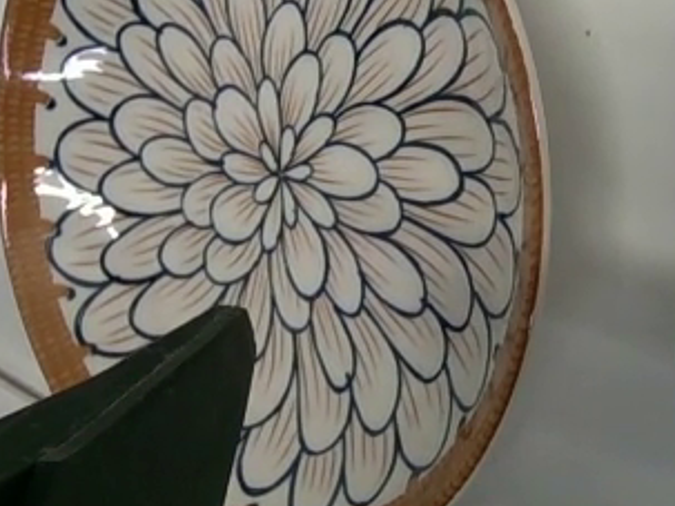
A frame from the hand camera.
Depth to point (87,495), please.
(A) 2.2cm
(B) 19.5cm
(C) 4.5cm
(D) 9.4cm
(D)
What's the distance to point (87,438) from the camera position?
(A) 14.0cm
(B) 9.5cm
(B)
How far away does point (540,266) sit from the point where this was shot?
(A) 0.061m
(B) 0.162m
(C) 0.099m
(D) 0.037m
(B)
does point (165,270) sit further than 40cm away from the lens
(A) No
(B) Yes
(A)
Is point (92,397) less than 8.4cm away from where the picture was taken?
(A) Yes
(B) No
(B)
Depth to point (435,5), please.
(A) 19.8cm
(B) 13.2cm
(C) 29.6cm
(A)
